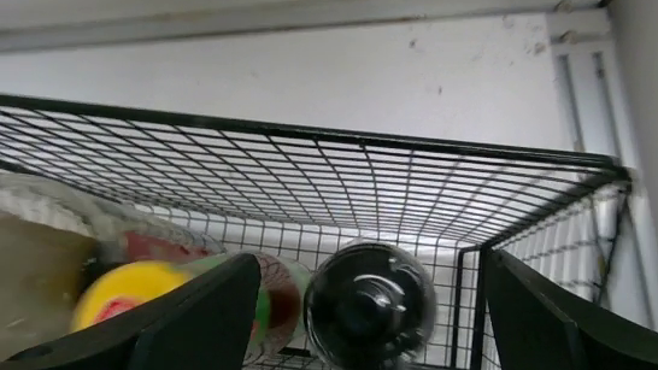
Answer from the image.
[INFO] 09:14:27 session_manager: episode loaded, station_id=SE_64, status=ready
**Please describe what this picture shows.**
A black wire mesh basket in front of a white surface holds several containers, including one with a round black top, while two dark gripper fingers reach in from the lower edge.

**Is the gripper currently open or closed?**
The gripper is open, with its two dark fingers apart.

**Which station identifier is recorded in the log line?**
The recorded station identifier is SE_64.

**Test: the thing at (369, 307) width greater than 2 centimetres? (yes/no)**
yes

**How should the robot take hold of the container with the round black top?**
It should close its fingers gently around the sides of the container and lift it slowly clear of the wire mesh.

